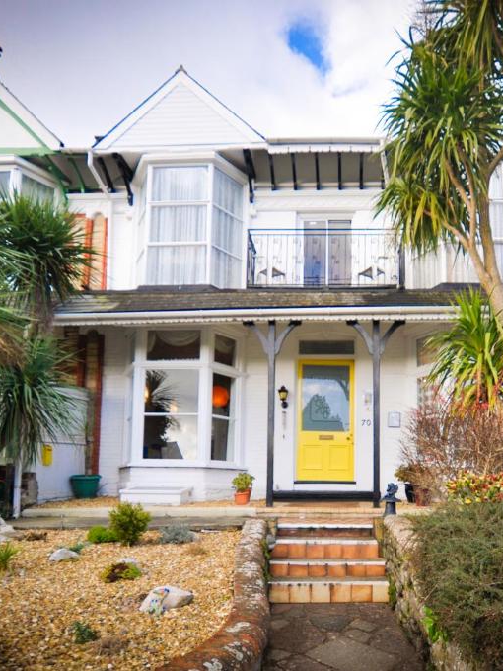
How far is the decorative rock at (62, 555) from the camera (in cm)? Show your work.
Opposite edges: (48, 558), (79, 553)
Physical span ≈ 27.6 cm
Span in the image = √((79 - 48)² + (558 - 553)²) = 31 px
Focal length ≈ 640 px
Distance from the camera = focal length × physical span / span in the image = 640 × 27.6 / 31 = 569.8 cm
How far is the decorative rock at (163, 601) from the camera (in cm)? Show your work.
Opposite edges: (138, 609), (191, 592)
Physical span ≈ 39.4 cm
Span in the image = √((191 - 138)² + (609 - 592)²) = 56 px
Distance from the camera = focal length × physical span / span in the image = 640 × 39.4 / 56 = 450.3 cm
